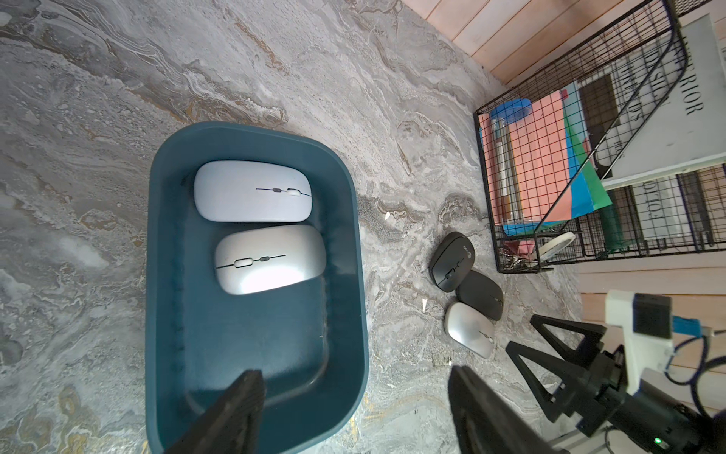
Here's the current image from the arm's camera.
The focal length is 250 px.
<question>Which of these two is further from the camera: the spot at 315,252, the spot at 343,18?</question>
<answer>spot at 343,18</answer>
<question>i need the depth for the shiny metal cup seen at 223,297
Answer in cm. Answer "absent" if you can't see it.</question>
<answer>absent</answer>
